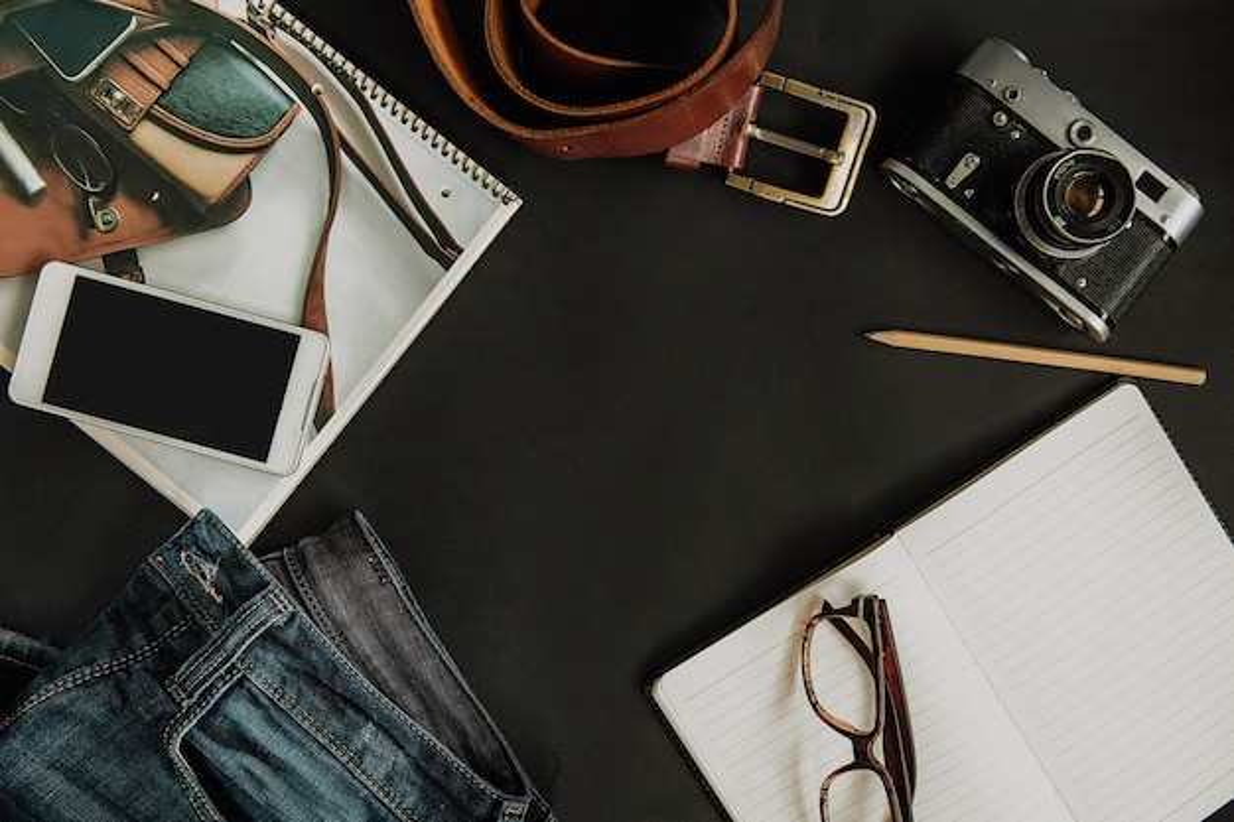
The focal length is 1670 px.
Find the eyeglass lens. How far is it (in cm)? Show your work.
Location: (844, 673)
Edge pixels: (830, 616), (858, 732)
Size in pixels = √((858 − 830)² + (732 − 616)²) = 119 px
Actual size ≈ 5.9 cm
Depth = focal length × actual size / size in pixels = 1670 × 5.9 / 119 = 82.8 cm
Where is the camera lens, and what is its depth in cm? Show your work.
Location: (1073, 202)
Edge pixels: (1020, 223), (1130, 180)
Size in pixels = √((1130 − 1020)² + (223 − 180)²) = 118 px
Actual size ≈ 5.4 cm
Depth = focal length × actual size / size in pixels = 1670 × 5.4 / 118 = 76.4 cm
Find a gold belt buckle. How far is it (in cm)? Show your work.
Location: (830, 156)
Edge pixels: (787, 204), (840, 95)
Size in pixels = √((840 − 787)² + (204 − 95)²) = 121 px
Actual size ≈ 5.8 cm
Depth = focal length × actual size / size in pixels = 1670 × 5.8 / 121 = 80.0 cm
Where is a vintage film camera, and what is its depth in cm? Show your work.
Location: (1043, 186)
Edge pixels: (933, 103), (1154, 273)
Size in pixels = √((1154 − 933)² + (273 − 103)²) = 279 px
Actual size ≈ 13.0 cm
Depth = focal length × actual size / size in pixels = 1670 × 13.0 / 279 = 77.8 cm
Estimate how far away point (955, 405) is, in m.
0.821
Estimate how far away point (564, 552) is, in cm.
82.3
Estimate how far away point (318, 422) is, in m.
0.820
